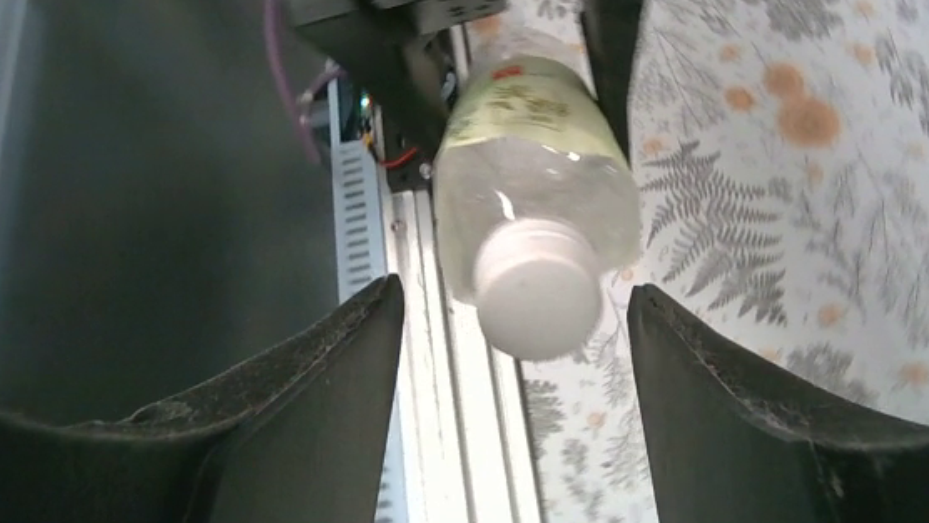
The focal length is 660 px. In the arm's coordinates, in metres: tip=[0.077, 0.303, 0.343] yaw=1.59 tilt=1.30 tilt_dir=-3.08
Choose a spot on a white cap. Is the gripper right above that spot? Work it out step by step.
White cap: at (537, 264)
Going straight down, the gripper lands at: (515, 295)
Error right in the picture ≈ 0.006 m
Error up in the picture ≈ 0.005 m
Picture right, in the arm's axes = (cos(yaw), sin(yaw)) = (cos(1.59), sin(1.59)) = (-0.019, 1.000)
Picture up, in the arm's axes = (-sin(yaw), cos(yaw)) = (-1.000, -0.019)
Move = error right × picture right + error up × picture up = 0.006 × (-0.019, 1.000) + 0.005 × (-1.000, -0.019) = (-0.005, 0.006) m
Goal = tip + move = (0.077, 0.303) + (-0.005, 0.006) = (0.072, 0.309) m
Distance to move = √((-0.005)² + 0.006²) = 0.008 m
Lined up (within 0.02 m)? 0.008 < 0.02, so yes
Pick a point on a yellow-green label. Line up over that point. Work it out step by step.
Yellow-green label: at (528, 97)
Going straight down, the gripper lands at: (515, 295)
Error right in the picture ≈ -0.002 m
Error up in the picture ≈ 0.076 m
Picture right, in the arm's axes = (cos(yaw), sin(yaw)) = (cos(1.59), sin(1.59)) = (-0.019, 1.000)
Picture up, in the arm's axes = (-sin(yaw), cos(yaw)) = (-1.000, -0.019)
Move = error right × picture right + error up × picture up = -0.002 × (-0.019, 1.000) + 0.076 × (-1.000, -0.019) = (-0.076, -0.003) m
Goal = tip + move = (0.077, 0.303) + (-0.076, -0.003) = (0.001, 0.300) m
Distance to move = √((-0.076)² + (-0.003)²) = 0.076 m
Lined up before the move (within 0.02 m)? 0.076 ≥ 0.02, so no
